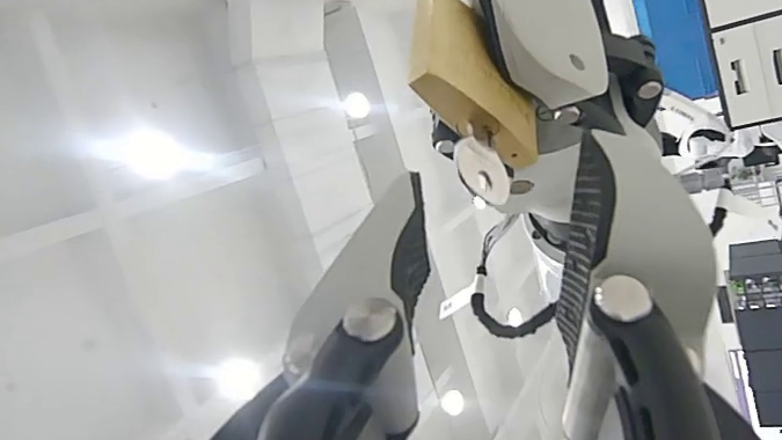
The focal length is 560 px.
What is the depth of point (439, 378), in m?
4.892
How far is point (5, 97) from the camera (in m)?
2.687
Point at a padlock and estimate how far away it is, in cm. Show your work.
Position in the image: (465, 74)
Edges: (430, 107), (495, 66)
Size in pixels = sqrt((495 - 430)^2 + (107 - 66)^2) = 77 px
Actual size: about 2.1 cm
Distance from the camera = focal length * actual size / size in pixels = 560 * 2.1 / 77 = 15.3 cm
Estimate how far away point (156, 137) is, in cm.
331.4
